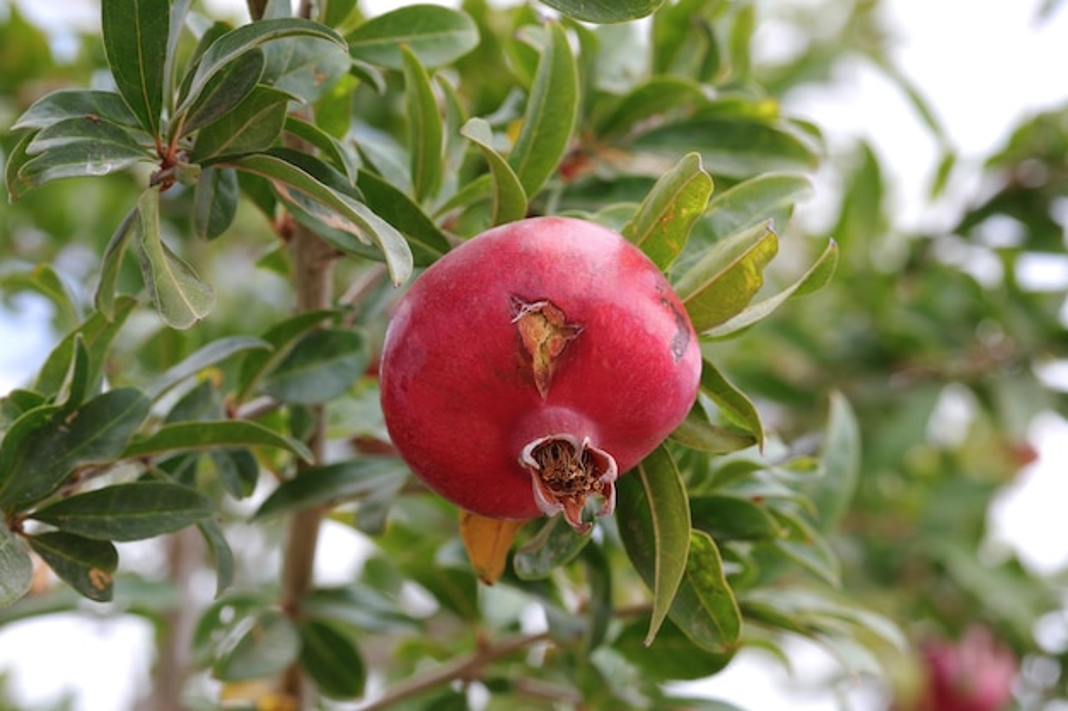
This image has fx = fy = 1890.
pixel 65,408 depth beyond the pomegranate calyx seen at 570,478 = 8.2 centimetres
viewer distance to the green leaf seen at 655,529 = 49.1 centimetres
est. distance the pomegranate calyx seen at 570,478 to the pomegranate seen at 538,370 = 2.7 centimetres
